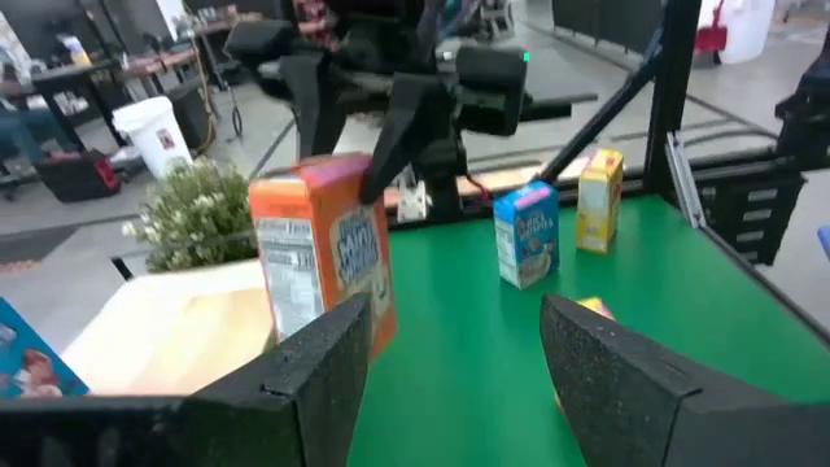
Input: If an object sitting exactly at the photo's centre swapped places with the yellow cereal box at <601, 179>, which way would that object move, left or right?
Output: right
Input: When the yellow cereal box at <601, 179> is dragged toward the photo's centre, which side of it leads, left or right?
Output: left
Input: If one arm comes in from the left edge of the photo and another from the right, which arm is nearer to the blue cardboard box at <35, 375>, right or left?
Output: left
